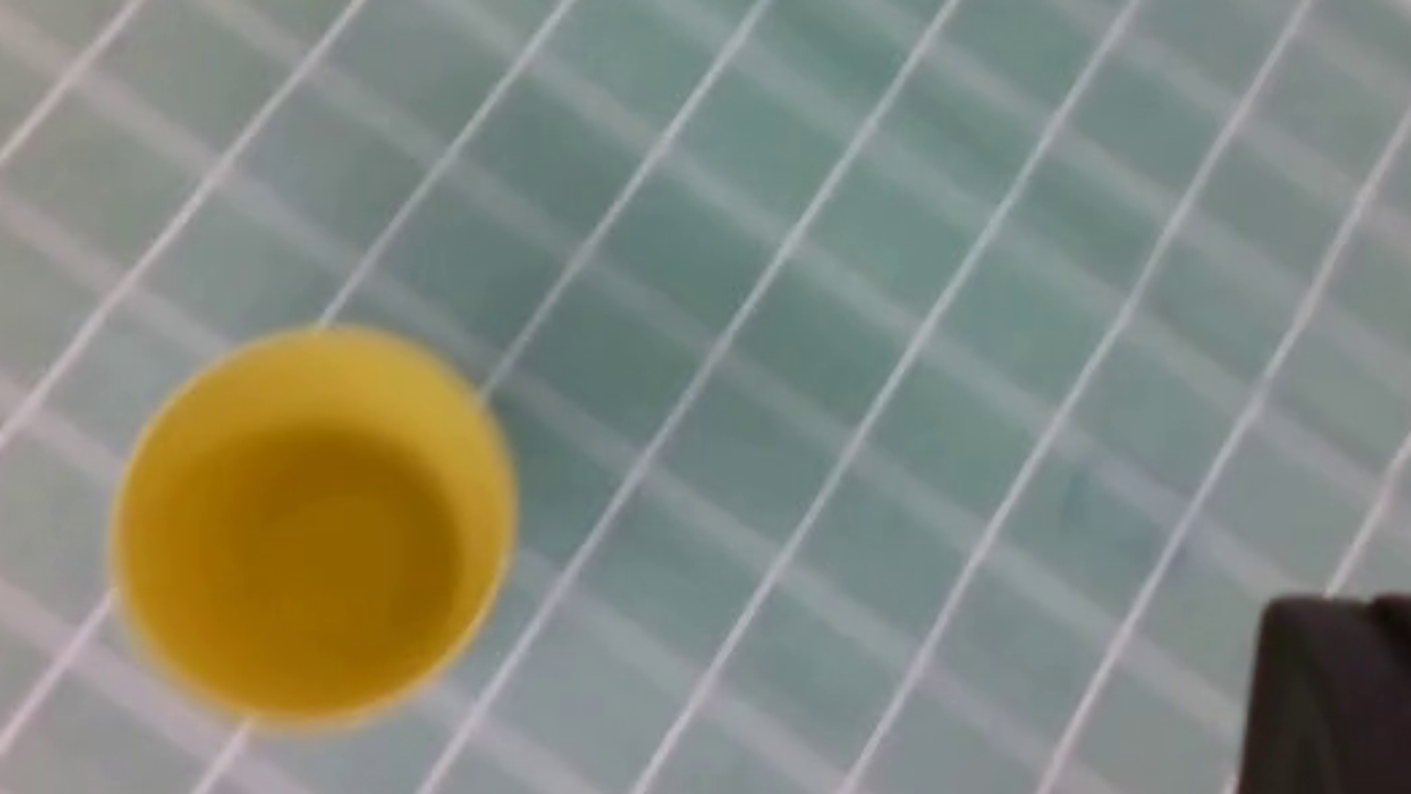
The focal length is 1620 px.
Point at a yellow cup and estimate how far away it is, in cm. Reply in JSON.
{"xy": [317, 500], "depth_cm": 41.3}
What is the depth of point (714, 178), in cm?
49.2
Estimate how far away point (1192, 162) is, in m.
0.523
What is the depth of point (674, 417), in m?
0.472
